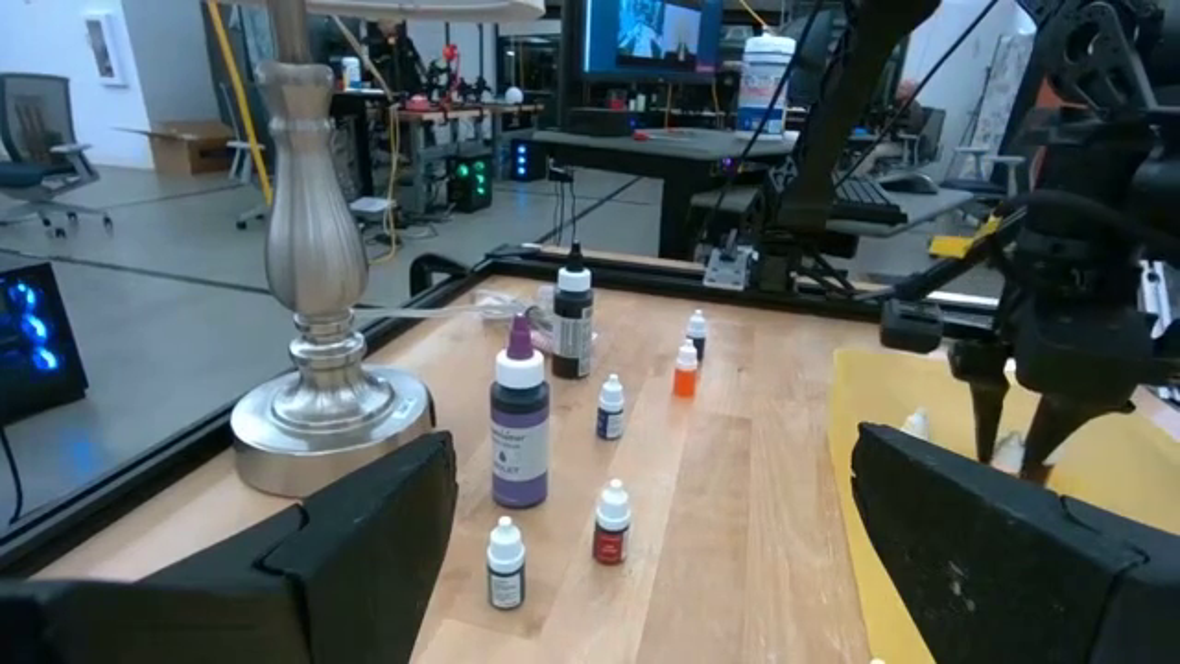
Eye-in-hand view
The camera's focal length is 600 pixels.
Query: Would the pale whitish cap seen at (686, 360) need a longer hook than the purple bottle seen at (519, 388) to pull it in to the camera?
(A) yes
(B) no
Result: A
Query: Trimming the image from the top edge downward, which of the small bottle seen at (506, 543) or the pale whitish cap seen at (686, 360) stays visible longer?
(A) the small bottle
(B) the pale whitish cap
Result: A
Query: Reading the photo row by row from the top, which of the small bottle seen at (506, 543) or the pale whitish cap seen at (686, 360) would you reach first?
(A) the pale whitish cap
(B) the small bottle
Result: A
Query: Would moving the pale whitish cap seen at (686, 360) a bit to the right, as the camera sees it, bring it sideways closer to the small bottle seen at (506, 543)?
(A) no
(B) yes
Result: A
Query: Someone behind the camera has a finger on the small bottle seen at (506, 543). Should I tell them to slide it left or right to reach the pale whitish cap seen at (686, 360)?
(A) left
(B) right
Result: B
